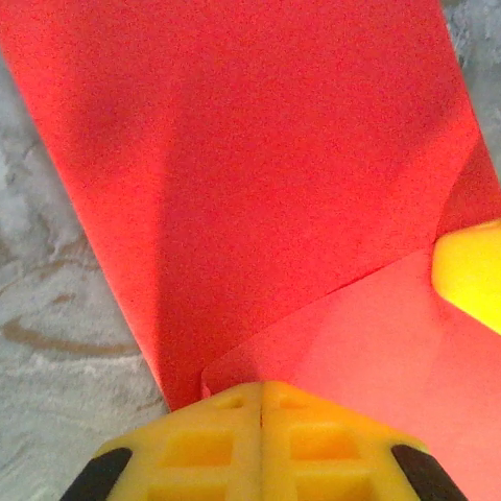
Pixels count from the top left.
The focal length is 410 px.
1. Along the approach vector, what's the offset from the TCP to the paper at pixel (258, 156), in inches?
0.6 inches
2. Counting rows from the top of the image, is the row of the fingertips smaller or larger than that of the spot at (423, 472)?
smaller
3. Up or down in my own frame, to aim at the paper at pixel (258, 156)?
up
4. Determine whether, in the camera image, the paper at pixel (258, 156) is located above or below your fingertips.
above
